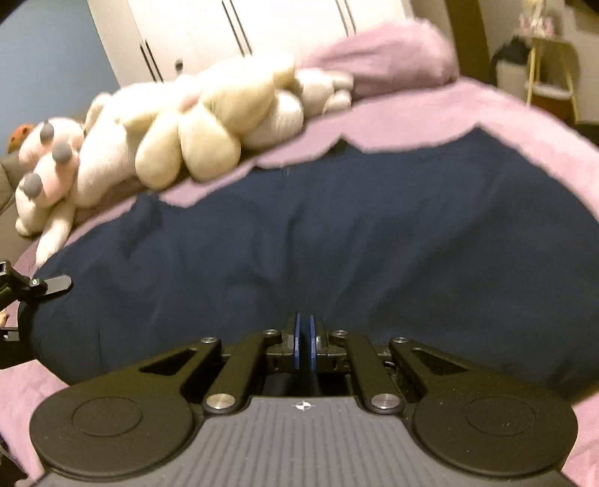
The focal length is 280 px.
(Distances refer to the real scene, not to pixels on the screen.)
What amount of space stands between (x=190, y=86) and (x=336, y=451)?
2.627 feet

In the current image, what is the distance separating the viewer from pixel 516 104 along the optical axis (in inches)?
17.55

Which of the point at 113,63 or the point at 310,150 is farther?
the point at 113,63

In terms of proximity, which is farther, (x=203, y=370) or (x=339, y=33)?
(x=339, y=33)

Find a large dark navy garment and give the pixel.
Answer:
(337, 232)

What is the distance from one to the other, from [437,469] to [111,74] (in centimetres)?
293.2

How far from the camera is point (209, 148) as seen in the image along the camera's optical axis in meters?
0.57

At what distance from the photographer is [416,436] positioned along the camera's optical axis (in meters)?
0.04

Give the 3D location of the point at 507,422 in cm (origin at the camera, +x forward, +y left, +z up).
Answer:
(4.0, -4.4, -3.6)

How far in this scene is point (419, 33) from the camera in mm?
591

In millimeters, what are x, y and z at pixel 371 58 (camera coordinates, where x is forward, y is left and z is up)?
(653, -196, 570)

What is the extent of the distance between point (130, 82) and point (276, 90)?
2.21 m

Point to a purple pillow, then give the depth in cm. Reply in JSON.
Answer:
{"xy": [381, 52], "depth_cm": 63.6}

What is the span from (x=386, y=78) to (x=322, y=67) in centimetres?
20.4

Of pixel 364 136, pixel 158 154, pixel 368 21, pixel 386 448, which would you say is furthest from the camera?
pixel 368 21

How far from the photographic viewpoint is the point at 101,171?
0.73m

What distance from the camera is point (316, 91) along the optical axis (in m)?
0.65

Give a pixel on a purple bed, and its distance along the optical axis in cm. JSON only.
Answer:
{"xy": [505, 112], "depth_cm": 42.0}

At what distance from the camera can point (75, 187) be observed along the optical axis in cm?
78.7

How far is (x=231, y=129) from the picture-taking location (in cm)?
56.8
